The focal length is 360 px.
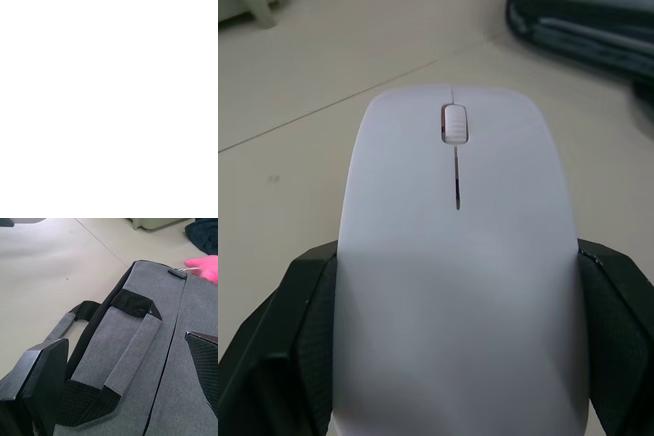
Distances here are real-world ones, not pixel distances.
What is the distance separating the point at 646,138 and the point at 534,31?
111 millimetres

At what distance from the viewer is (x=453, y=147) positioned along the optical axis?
9.7 centimetres

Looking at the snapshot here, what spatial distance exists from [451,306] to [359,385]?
2.5cm

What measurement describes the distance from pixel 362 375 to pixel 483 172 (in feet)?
0.18

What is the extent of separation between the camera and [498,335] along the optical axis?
7.4cm

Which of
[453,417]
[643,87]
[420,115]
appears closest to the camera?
[453,417]

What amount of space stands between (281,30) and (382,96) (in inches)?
9.46

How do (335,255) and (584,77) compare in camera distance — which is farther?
(584,77)

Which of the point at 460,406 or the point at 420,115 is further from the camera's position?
the point at 420,115

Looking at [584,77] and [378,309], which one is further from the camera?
[584,77]

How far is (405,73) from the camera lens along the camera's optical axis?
0.26 meters

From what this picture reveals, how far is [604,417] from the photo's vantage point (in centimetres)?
6.8

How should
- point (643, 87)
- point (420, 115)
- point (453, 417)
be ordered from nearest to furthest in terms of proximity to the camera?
1. point (453, 417)
2. point (420, 115)
3. point (643, 87)

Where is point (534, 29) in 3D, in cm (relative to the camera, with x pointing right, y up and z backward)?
(7.1, 13.5, -25.4)

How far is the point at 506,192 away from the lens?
0.09m

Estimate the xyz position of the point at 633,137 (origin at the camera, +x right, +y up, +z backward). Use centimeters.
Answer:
(11.8, 4.8, -21.4)

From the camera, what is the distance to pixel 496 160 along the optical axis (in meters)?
0.10

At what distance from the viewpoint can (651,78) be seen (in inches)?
8.98

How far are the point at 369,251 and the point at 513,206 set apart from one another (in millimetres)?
36

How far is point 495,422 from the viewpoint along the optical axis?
0.236 ft

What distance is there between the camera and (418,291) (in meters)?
0.08

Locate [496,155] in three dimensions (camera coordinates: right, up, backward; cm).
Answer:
(1.6, 1.7, -9.6)
